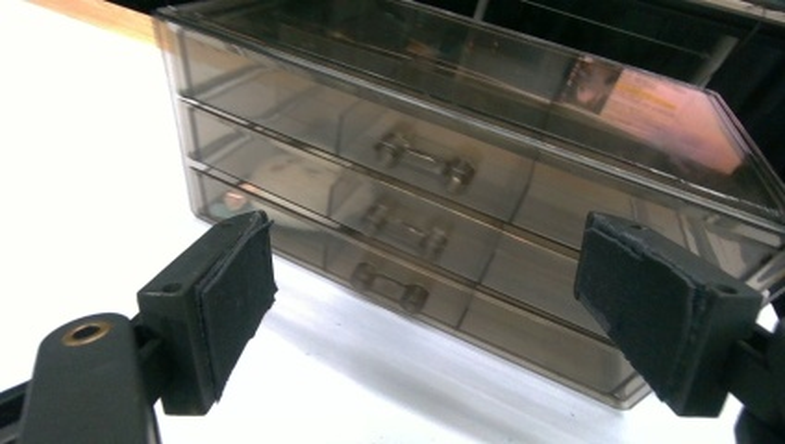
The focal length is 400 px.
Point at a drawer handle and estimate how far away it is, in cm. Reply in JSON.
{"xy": [369, 282], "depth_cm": 19.0}
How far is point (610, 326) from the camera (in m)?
0.091
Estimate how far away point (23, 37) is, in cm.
33.1
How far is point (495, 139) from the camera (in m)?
0.132
